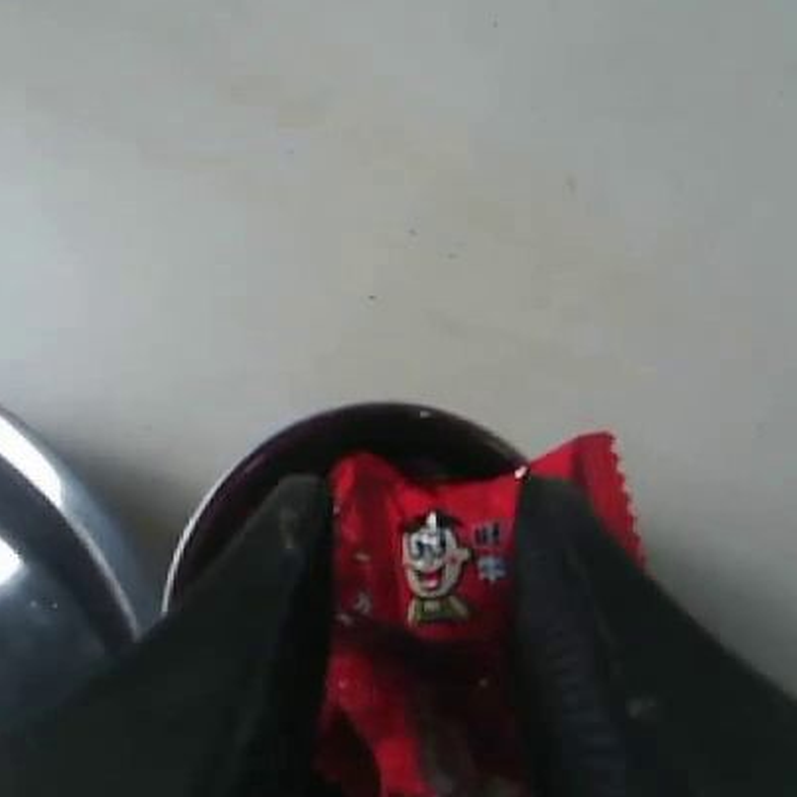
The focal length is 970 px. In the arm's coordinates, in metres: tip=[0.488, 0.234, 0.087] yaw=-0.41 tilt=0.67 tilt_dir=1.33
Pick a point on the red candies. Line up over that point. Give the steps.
Red candies: at (438, 563)
Going straight down, the gripper lands at: (437, 549)
Error right in the image ≈ 0.001 m
Error up in the image ≈ -0.002 m
Image right, in the arm's axes = (cos(yaw), sin(yaw)) = (cos(-0.41), sin(-0.41)) = (0.917, -0.399)
Image up, in the arm's axes = (-sin(yaw), cos(yaw)) = (0.399, 0.917)
Move = error right * image right + error up * image up = 0.001 * (0.917, -0.399) + (-0.002) * (0.399, 0.917) = (0.000, -0.002) m
Target = tip + move = (0.488, 0.234) + (0.000, -0.002) = (0.488, 0.232) m
Length of the move = sqrt(0.000^2 + (-0.002)^2) = 0.002 m
Already lined up (within 0.02 m)? 0.002 < 0.02, so yes
